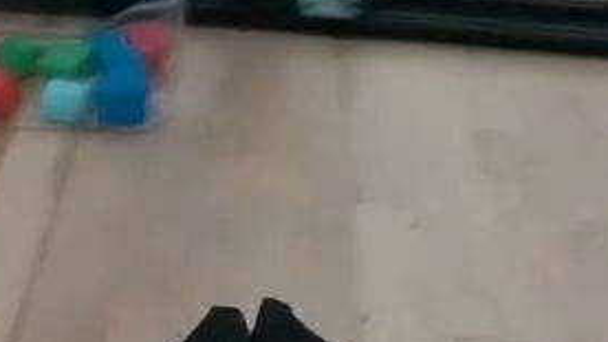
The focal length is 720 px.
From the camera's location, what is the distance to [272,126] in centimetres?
53.0

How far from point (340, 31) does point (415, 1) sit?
0.08 metres

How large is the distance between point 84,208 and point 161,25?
0.16 meters

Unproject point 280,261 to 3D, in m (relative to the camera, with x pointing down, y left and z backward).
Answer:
(0.054, 0.015, -0.430)

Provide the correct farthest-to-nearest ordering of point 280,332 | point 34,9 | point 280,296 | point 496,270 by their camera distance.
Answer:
point 34,9 > point 496,270 > point 280,296 > point 280,332

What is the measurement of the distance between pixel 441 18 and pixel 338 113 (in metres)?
0.16

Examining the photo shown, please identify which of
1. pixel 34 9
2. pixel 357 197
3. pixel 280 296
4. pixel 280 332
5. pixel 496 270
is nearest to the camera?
pixel 280 332

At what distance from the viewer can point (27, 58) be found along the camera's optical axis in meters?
0.52

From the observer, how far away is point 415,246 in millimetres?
457

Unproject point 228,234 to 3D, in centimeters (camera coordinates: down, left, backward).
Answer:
(4.0, 4.8, -44.1)

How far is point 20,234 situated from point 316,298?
7.12 inches

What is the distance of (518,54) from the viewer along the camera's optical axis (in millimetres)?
653

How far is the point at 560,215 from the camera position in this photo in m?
0.50

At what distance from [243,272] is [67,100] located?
0.618ft

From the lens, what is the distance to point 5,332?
1.186 feet

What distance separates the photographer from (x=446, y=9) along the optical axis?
667 mm

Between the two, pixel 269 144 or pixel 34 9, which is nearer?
pixel 269 144

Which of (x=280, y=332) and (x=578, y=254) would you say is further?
(x=578, y=254)

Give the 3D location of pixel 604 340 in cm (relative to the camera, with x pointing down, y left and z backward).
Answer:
(9.4, -16.3, -42.2)

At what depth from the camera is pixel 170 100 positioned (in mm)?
538

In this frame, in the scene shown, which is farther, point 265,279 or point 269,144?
point 269,144

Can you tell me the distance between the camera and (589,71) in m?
0.64

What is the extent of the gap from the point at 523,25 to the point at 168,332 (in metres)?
0.43
